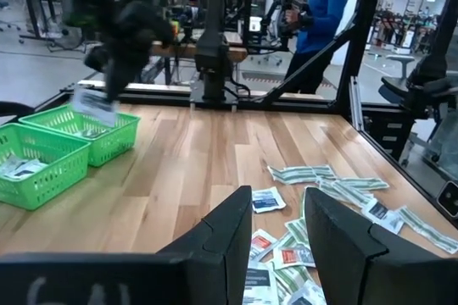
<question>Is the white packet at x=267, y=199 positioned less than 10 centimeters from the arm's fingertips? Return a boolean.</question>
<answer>false</answer>
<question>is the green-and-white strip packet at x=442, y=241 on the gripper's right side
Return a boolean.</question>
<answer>true</answer>
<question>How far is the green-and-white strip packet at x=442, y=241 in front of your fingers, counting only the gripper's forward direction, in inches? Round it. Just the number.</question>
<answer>9</answer>
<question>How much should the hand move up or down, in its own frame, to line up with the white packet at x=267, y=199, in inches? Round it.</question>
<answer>down 6</answer>
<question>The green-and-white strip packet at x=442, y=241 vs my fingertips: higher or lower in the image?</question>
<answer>lower</answer>
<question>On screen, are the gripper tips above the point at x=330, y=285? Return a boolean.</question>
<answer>true</answer>
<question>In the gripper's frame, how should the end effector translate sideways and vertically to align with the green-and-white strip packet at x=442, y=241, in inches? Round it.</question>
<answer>right 10 / down 7</answer>
